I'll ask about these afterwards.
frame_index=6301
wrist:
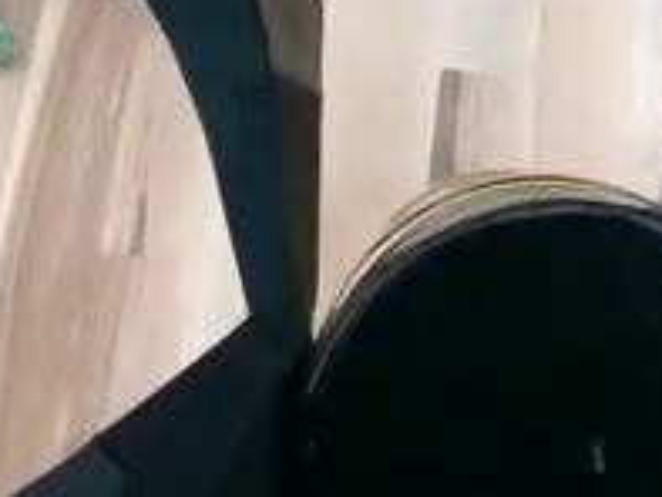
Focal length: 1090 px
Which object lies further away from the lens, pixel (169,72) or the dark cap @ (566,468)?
Pixel (169,72) sits farther back.
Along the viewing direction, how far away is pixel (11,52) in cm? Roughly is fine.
About 48 cm.
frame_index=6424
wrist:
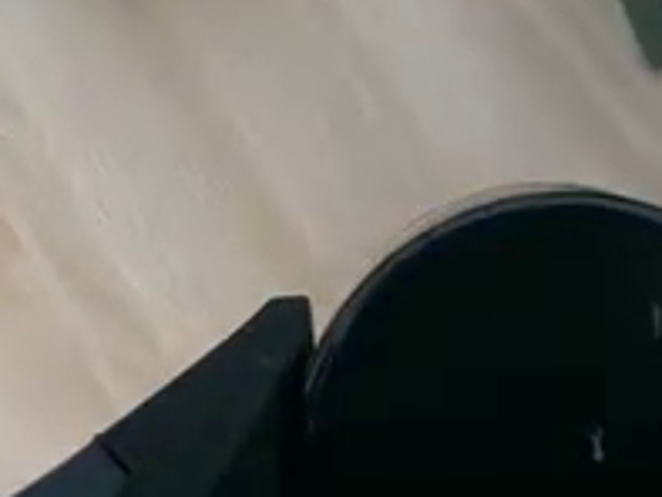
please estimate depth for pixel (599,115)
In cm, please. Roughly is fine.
Its depth is about 21 cm.
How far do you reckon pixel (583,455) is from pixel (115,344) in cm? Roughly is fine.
About 15 cm apart.
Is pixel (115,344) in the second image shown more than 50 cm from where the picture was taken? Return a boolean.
False
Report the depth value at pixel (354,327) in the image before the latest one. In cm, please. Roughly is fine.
Approximately 9 cm.
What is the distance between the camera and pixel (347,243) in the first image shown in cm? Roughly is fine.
I'd say 47 cm.
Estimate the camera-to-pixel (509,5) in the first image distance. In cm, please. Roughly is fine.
I'd estimate 49 cm.
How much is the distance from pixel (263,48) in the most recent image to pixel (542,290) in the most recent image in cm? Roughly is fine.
Approximately 14 cm.
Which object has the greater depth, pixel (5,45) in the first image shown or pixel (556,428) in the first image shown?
Pixel (5,45) in the first image shown, I'd say.
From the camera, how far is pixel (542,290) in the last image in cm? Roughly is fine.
9 cm, roughly.
